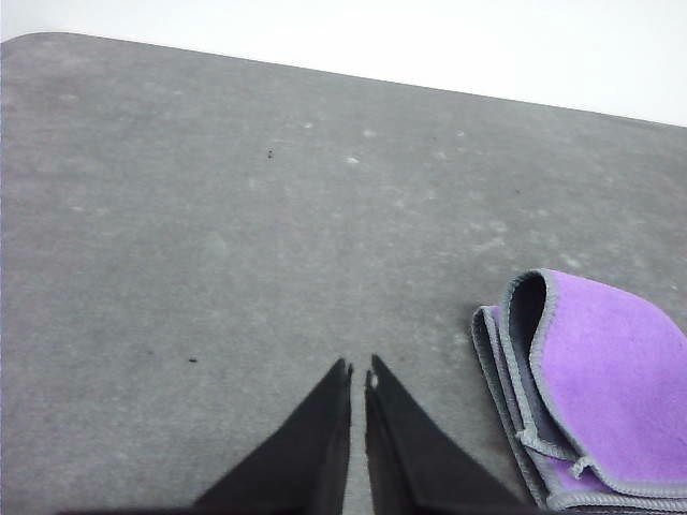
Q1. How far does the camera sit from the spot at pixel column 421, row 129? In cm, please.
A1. 57.3

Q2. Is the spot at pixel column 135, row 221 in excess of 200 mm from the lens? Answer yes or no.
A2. Yes.

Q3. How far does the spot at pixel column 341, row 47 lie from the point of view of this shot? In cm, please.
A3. 67.2

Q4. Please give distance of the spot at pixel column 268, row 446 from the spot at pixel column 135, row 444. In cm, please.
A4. 16.0

